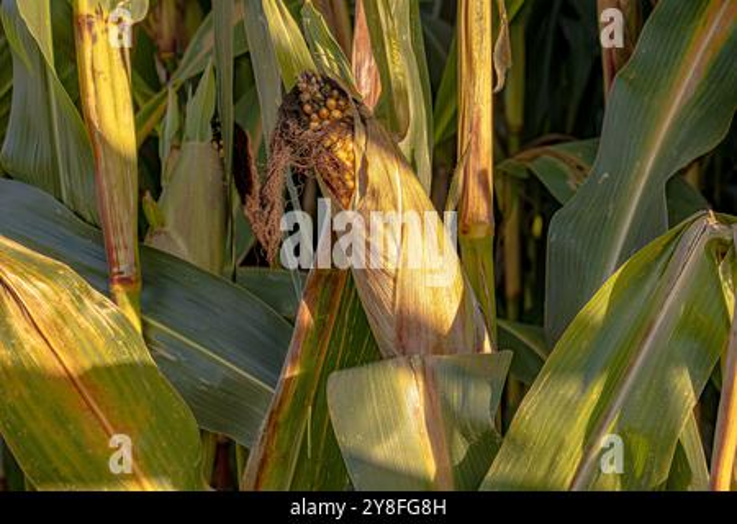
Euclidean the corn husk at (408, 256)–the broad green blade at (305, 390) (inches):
6
